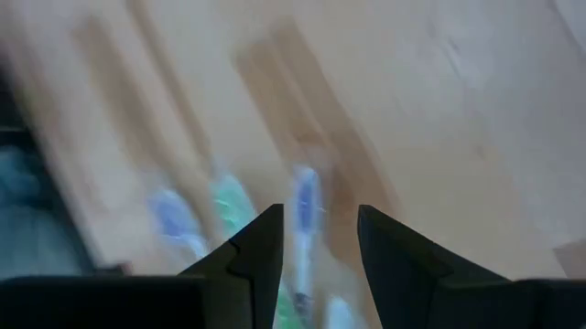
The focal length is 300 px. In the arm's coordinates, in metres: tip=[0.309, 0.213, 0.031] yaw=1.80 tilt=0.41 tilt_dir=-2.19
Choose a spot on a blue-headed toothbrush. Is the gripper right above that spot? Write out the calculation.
Blue-headed toothbrush: at (306, 215)
Where the gripper would land: (335, 198)
Gap right in the picture ≈ -0.016 m
Gap up in the picture ≈ -0.010 m
Picture right, in the arm's axes = (cos(yaw), sin(yaw)) = (cos(1.80), sin(1.80)) = (-0.227, 0.974)
Picture up, in the arm's axes = (-sin(yaw), cos(yaw)) = (-0.974, -0.227)
Move = gap right * picture right + gap up * picture up = -0.016 * (-0.227, 0.974) + (-0.010) * (-0.974, -0.227) = (0.013, -0.013) m
New position = tip + move = (0.309, 0.213) + (0.013, -0.013) = (0.322, 0.200) m
Distance to move = sqrt(0.013^2 + (-0.013)^2) = 0.018 m
Lined up (within 0.02 m)? 0.018 < 0.02, so yes
